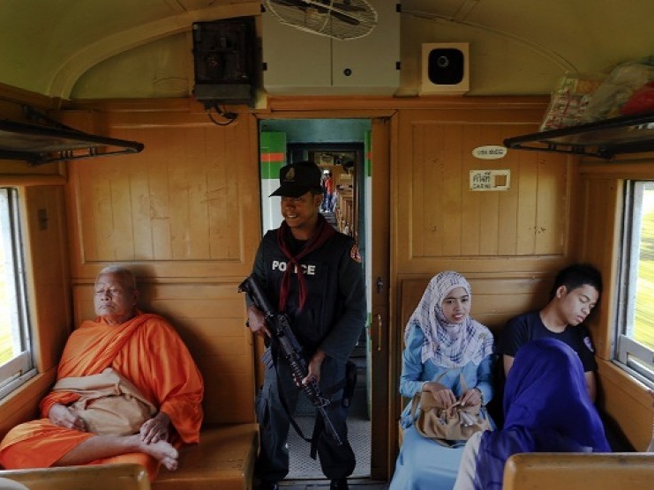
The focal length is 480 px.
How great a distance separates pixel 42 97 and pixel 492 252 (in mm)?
2921

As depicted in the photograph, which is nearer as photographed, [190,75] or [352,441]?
[190,75]

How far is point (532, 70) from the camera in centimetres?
298

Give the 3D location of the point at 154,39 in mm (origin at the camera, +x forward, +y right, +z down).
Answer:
(2974, -1060, -1272)

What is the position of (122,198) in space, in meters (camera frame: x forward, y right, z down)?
(3.10, -1.31, -0.30)

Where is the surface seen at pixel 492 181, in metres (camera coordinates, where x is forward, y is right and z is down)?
(3.06, 1.07, -0.41)

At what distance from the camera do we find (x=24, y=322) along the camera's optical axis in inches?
112

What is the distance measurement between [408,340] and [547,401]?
1.29m

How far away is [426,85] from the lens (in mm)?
2901

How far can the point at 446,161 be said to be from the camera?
3.04 metres

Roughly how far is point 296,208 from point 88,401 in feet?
5.30

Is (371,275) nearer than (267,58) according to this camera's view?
No

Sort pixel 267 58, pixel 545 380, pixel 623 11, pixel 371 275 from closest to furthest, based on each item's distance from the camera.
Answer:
pixel 545 380
pixel 623 11
pixel 267 58
pixel 371 275

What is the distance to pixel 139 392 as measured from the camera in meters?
2.77

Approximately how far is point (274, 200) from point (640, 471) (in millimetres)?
3792

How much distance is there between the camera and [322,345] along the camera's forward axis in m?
2.77

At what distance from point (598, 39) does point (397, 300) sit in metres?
1.87

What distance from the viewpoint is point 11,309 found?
2790mm

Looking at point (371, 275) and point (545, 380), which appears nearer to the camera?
point (545, 380)

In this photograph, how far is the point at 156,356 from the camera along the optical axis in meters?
2.93

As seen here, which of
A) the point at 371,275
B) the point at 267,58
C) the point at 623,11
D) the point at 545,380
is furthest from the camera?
the point at 371,275

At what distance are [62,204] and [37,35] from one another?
1.02 metres

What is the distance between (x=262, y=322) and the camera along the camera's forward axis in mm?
2744
